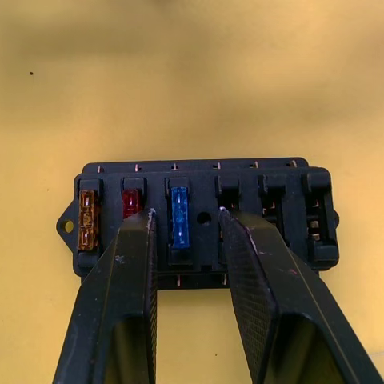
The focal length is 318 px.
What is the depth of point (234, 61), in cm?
15.5
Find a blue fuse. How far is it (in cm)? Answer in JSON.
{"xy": [178, 217], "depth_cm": 10.3}
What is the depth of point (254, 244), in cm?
7.2
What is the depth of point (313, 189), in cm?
10.8
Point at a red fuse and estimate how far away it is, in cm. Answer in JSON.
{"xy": [131, 202], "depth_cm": 10.6}
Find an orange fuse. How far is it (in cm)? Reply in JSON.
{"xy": [89, 220], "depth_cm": 10.4}
